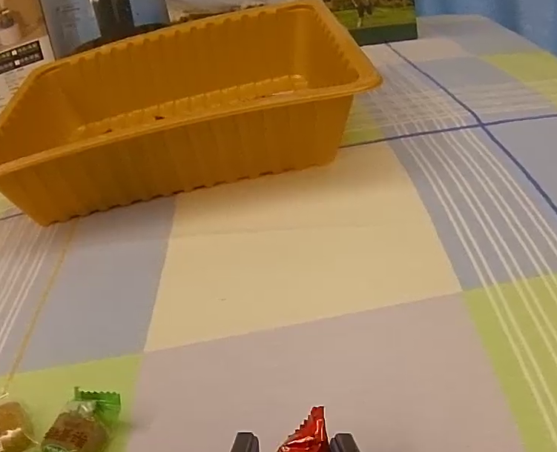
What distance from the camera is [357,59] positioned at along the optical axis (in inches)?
13.40

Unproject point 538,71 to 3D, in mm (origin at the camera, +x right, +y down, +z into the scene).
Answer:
(243, -155, 473)

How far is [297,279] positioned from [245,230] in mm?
59

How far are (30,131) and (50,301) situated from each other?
0.629ft

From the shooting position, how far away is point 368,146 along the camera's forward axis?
14.96 inches

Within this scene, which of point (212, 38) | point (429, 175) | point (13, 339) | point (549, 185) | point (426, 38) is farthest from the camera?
point (426, 38)

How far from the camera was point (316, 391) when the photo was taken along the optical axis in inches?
8.11

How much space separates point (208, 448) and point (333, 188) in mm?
191

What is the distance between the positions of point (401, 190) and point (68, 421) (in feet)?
0.73

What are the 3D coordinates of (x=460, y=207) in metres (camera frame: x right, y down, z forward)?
(0.101, -0.012, 0.299)

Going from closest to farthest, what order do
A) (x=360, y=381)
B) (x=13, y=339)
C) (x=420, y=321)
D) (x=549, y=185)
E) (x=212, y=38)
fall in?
1. (x=360, y=381)
2. (x=420, y=321)
3. (x=13, y=339)
4. (x=549, y=185)
5. (x=212, y=38)

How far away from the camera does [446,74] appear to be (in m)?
0.49

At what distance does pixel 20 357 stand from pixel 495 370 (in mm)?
223

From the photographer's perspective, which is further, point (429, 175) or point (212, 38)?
point (212, 38)

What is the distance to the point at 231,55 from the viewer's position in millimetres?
485

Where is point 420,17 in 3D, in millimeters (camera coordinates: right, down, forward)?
(191, -293, 711)

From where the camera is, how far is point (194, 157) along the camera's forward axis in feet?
1.14

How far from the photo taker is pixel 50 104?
18.50 inches

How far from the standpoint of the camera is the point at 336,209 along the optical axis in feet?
1.04

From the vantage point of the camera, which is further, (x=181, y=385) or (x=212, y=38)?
(x=212, y=38)

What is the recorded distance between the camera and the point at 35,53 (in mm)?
586

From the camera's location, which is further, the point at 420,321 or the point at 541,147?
the point at 541,147

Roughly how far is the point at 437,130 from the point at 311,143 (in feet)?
0.33
